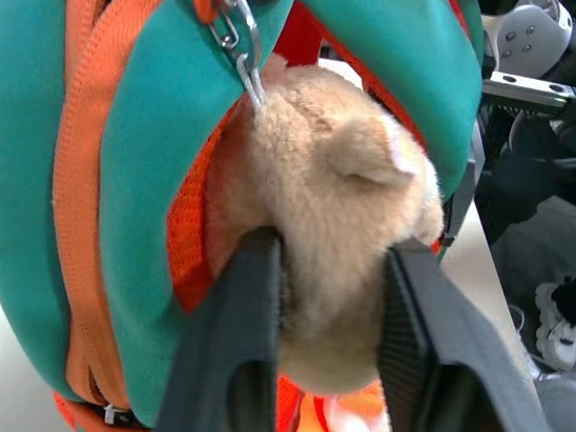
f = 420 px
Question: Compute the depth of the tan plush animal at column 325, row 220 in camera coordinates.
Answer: ~3.1in

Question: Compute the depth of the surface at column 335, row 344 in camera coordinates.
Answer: ~3.3in

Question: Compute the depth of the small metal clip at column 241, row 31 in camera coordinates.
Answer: ~3.1in

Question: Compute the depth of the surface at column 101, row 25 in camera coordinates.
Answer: ~3.1in

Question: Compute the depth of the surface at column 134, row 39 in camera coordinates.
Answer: ~3.1in

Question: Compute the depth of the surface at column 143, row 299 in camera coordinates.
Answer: ~3.6in

